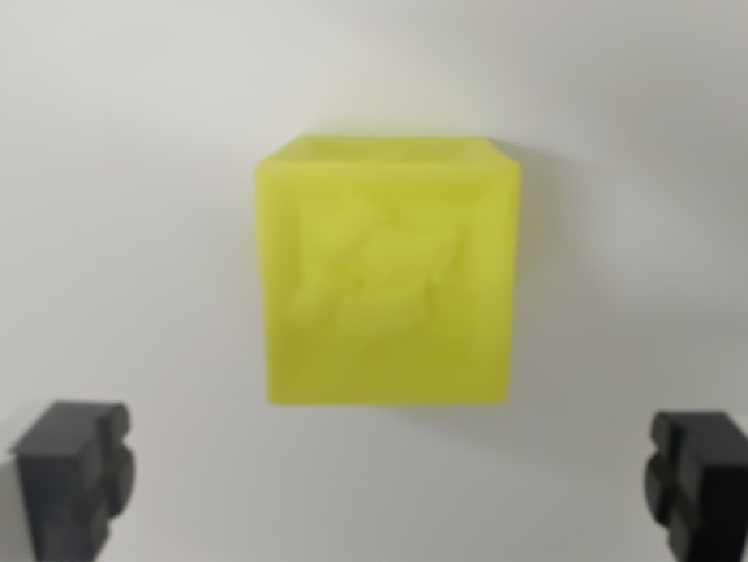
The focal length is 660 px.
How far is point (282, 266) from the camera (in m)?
0.142
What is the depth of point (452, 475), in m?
0.212
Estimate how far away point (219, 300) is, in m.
0.200
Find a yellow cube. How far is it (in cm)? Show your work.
Location: (387, 235)
Edge pixels: (261, 269), (514, 269)
Apparent size = 514 - 261 = 253 px
Actual size ~ 5.4 cm
Depth = focal length * actual size / apparent size = 660 * 5.4 / 253 = 14.1 cm
